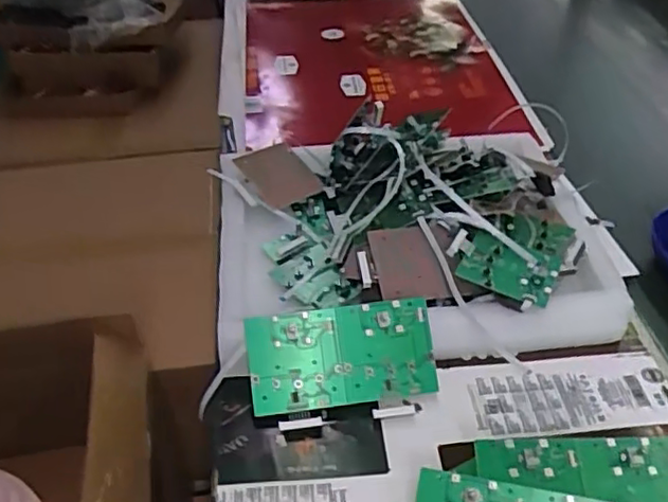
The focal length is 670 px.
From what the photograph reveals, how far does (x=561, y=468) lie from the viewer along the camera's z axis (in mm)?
468

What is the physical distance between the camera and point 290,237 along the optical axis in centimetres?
66.3

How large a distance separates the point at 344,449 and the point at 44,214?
728 mm

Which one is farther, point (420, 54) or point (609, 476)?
point (420, 54)

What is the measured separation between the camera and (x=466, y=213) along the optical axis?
0.630 metres

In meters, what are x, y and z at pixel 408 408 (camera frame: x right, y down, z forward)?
(0.060, 0.127, 0.537)

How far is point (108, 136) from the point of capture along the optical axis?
4.152 feet

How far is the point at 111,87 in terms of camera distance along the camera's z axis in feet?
4.023

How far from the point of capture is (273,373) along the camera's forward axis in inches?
21.11

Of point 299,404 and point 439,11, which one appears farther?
point 439,11

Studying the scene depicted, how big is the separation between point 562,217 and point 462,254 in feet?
0.453

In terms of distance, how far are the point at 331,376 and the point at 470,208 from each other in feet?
0.703

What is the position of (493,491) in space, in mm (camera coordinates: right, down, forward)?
(109, 164, 449)

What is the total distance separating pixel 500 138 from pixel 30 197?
73.3 cm

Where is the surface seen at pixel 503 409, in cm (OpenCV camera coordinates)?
(13.8, 12.9, 54.1)

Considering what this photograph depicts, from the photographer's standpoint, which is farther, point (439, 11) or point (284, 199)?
point (439, 11)

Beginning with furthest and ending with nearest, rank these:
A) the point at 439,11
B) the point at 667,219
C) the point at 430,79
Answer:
the point at 439,11
the point at 430,79
the point at 667,219

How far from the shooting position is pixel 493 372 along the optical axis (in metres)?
0.568

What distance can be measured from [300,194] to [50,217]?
0.510m

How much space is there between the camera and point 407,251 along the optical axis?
0.607 meters

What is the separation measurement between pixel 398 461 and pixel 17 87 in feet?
3.651

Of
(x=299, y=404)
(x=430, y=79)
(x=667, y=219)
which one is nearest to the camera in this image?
(x=299, y=404)

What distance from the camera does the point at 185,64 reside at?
1.238 meters
